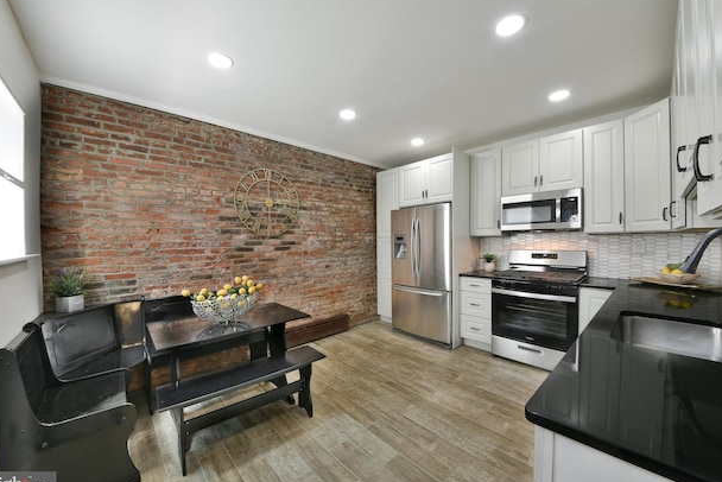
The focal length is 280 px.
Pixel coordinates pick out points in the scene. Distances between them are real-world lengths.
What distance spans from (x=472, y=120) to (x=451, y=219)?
1.08m

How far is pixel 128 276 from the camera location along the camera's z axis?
2376 mm

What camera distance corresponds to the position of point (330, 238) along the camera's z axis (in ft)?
12.8

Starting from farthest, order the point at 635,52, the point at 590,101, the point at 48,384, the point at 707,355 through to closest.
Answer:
the point at 590,101 → the point at 635,52 → the point at 48,384 → the point at 707,355

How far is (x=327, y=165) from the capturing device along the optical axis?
390cm

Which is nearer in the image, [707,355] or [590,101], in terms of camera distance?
[707,355]

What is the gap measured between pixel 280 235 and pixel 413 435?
7.99 ft

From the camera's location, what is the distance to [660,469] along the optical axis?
1.59 ft

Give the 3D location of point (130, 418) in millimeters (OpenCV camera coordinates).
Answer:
(-1268, 974, 1488)

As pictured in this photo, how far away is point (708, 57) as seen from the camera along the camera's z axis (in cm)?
84

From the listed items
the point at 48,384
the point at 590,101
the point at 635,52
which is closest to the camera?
the point at 48,384

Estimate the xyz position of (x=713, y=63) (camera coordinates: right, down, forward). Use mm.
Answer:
(935, -471, 781)

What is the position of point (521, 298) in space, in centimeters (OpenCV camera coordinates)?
(166, 60, 295)

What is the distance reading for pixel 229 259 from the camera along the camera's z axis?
2954mm

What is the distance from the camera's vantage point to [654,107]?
7.70ft

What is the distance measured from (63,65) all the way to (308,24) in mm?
1836

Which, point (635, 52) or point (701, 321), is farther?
point (635, 52)

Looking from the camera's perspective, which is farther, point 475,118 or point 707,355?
point 475,118

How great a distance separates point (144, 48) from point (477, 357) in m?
3.96

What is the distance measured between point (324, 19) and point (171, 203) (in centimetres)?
207

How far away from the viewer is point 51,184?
209 cm

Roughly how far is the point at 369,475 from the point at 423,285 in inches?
90.2

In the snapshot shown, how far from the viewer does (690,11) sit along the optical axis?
3.66ft
